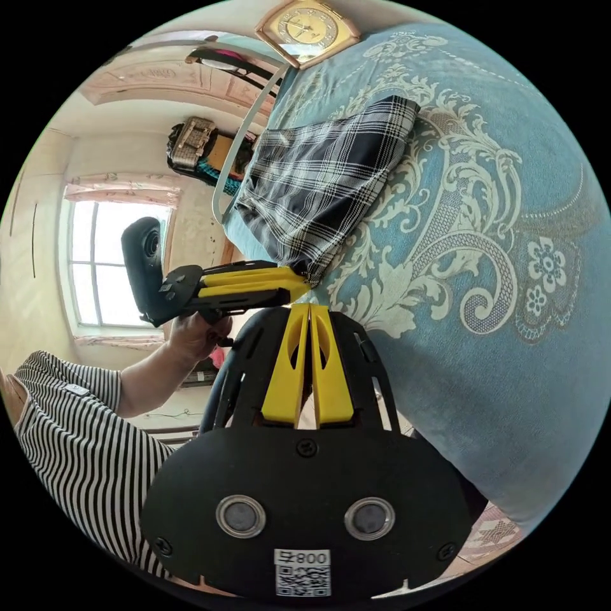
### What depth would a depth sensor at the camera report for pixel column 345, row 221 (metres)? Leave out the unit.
0.209

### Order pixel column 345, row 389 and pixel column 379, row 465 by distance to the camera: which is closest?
pixel column 379, row 465

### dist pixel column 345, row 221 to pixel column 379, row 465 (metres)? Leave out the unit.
0.236

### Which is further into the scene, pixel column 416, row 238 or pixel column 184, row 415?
pixel column 184, row 415

